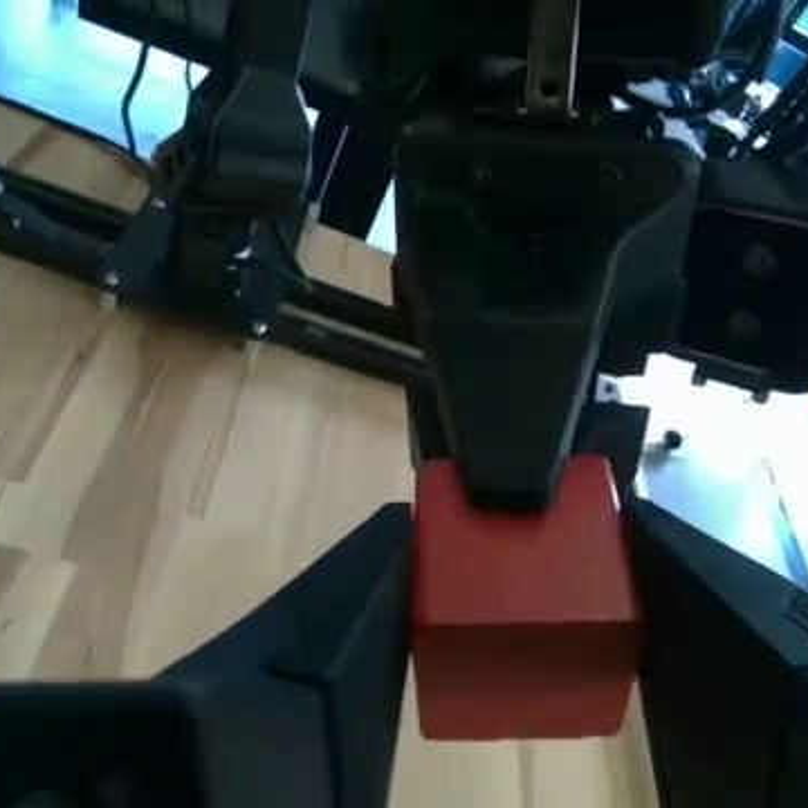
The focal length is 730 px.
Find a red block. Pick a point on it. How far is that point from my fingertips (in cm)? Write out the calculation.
Where the fingertips would meet: at (523, 532), depth ~ 10.9 cm
Red block: at (524, 609), depth ~ 9.1 cm
Forward = object depth - fingertip depth = 9.1 - 10.9 = -1.8 cm
Right of the fingertips ~ -0.2 cm
Down from the fingertips ~ 0.7 cm
Straight-line distance = sqrt(forward**2 + right**2 + down**2) = sqrt((-1.8)**2 + (-0.2)**2 + 0.7**2) = 1.9 cm
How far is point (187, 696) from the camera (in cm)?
3.6
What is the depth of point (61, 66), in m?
0.701
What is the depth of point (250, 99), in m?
0.447
